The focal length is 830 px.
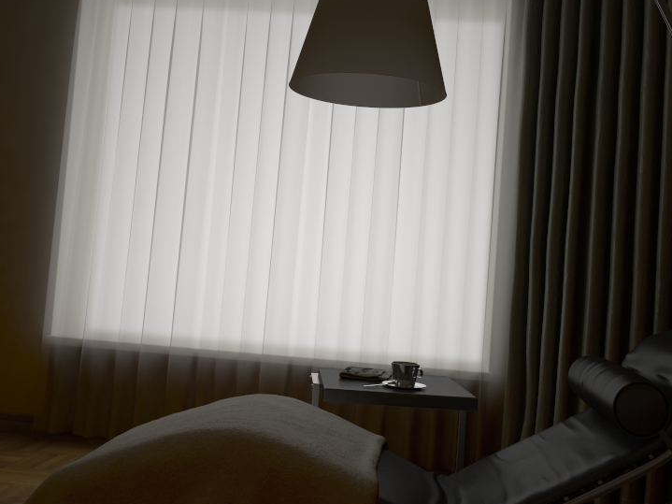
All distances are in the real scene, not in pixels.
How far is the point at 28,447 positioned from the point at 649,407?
2.85 meters

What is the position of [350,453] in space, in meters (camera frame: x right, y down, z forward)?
(0.04, 0.51, 2.11)

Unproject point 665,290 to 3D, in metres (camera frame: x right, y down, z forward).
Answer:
(1.23, 0.14, 3.08)

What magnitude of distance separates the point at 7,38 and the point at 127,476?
2852mm

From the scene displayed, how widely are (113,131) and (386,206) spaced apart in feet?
4.39

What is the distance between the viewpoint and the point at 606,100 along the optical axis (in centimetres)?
328

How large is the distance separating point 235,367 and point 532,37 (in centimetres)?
199

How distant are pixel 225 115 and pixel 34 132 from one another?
98cm

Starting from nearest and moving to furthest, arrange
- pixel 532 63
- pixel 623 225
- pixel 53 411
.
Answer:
pixel 623 225, pixel 532 63, pixel 53 411

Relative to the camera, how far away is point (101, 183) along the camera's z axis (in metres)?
3.89

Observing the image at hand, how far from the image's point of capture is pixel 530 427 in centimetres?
349

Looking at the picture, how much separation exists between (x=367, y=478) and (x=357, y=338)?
72.2 inches

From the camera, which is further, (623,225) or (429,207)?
(429,207)

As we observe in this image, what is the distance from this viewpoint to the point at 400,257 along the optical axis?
377 centimetres

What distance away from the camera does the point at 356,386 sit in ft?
8.97

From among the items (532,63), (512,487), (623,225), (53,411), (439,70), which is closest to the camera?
(512,487)

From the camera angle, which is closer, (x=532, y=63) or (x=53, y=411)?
(x=532, y=63)

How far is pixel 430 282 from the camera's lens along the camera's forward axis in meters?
3.75

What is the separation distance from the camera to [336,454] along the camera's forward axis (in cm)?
204

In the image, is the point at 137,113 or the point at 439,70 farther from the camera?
the point at 137,113

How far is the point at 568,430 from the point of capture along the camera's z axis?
7.47ft

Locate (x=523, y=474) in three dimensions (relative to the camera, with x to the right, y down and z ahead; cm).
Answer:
(47, 56, 210)

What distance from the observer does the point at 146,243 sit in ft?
12.7
